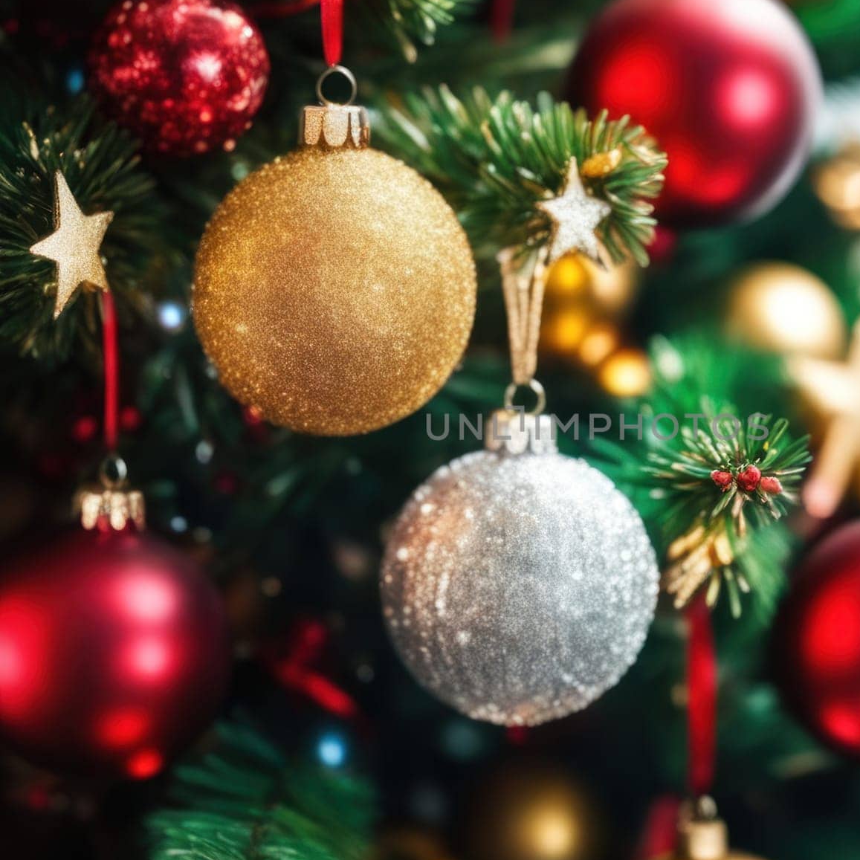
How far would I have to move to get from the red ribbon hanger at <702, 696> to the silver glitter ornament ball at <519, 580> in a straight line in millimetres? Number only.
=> 79
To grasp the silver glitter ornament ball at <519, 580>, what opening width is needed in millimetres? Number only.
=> 59
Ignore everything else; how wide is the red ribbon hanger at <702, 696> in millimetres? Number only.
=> 7
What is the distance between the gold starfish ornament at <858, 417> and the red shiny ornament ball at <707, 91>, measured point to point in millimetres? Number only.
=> 132
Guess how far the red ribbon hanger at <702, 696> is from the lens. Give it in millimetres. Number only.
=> 455
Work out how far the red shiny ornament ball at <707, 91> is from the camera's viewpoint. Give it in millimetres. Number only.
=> 427
